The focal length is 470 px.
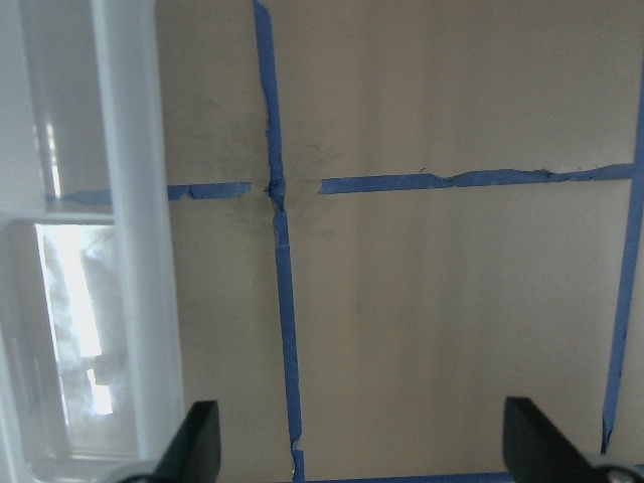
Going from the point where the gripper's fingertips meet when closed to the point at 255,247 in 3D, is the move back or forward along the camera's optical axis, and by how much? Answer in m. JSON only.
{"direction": "forward", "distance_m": 0.157}

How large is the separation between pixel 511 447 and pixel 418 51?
0.230 metres

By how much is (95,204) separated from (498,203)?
269 millimetres

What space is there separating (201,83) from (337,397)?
0.787 ft

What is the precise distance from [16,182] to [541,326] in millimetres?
374

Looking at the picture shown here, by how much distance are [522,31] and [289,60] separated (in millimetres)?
144

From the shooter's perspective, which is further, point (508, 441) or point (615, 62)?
point (615, 62)

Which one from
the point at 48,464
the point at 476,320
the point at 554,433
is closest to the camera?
the point at 554,433

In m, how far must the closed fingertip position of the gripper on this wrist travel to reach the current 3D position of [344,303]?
0.170

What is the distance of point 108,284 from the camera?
1.058ft

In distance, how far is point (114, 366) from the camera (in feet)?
1.112

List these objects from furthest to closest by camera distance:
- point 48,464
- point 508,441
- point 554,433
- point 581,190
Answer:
1. point 48,464
2. point 581,190
3. point 508,441
4. point 554,433

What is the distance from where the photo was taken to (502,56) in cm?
28.7

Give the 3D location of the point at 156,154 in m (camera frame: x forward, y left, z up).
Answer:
(0.300, 0.111, 0.054)

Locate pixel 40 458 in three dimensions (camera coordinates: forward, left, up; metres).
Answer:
(0.354, 0.221, -0.169)

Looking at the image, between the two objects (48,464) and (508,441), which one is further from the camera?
(48,464)

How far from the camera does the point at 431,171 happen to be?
12.02 inches

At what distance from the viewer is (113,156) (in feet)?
0.985

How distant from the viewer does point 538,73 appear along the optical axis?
0.951ft

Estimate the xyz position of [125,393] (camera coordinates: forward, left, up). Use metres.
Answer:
(0.345, 0.151, -0.116)

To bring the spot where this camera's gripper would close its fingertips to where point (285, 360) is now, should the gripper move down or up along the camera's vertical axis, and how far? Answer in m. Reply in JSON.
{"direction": "down", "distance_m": 0.029}

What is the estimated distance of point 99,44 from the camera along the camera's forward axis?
0.283 metres

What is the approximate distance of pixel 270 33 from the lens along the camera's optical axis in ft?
0.926

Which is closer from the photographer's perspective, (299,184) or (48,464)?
(299,184)

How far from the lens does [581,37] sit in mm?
285

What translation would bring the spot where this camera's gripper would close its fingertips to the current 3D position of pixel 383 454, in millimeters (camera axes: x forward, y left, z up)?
(202, -33, -108)

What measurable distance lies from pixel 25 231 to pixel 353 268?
0.223 metres
